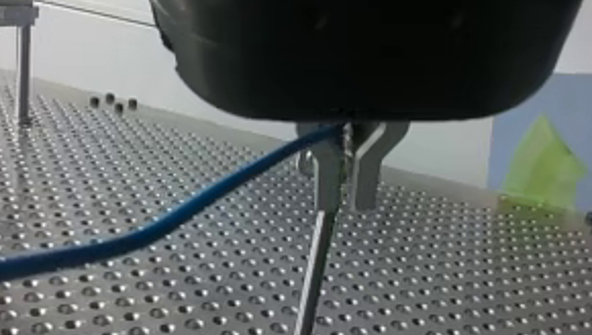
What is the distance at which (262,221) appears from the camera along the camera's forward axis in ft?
1.510

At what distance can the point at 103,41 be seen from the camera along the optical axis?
3.941ft

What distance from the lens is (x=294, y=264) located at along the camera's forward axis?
40.1 cm

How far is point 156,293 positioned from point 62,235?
0.086m

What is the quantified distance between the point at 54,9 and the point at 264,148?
779mm

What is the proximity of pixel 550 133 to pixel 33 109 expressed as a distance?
0.512m

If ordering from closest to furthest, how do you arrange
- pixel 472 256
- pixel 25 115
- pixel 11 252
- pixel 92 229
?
pixel 11 252, pixel 92 229, pixel 472 256, pixel 25 115

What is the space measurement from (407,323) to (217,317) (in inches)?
4.29

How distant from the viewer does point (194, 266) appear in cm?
37.6

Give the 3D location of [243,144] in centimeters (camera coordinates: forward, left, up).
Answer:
(63.7, 5.4, 2.4)

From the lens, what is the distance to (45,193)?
1.447 ft

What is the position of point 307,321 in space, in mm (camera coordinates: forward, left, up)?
(272, -5, -68)

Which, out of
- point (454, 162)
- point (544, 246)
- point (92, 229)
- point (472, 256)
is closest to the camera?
point (92, 229)

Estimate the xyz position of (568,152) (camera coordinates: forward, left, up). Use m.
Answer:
(0.615, -0.269, 0.015)

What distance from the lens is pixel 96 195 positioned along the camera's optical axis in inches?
17.87

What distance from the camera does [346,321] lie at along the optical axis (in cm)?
34.8

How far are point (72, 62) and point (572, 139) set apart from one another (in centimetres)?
92.2

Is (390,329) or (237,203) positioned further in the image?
(237,203)

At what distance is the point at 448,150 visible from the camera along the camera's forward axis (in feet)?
3.441

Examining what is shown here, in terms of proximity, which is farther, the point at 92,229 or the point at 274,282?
the point at 92,229

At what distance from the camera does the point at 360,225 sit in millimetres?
487

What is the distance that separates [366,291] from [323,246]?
0.131 meters

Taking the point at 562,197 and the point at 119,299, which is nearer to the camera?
the point at 119,299
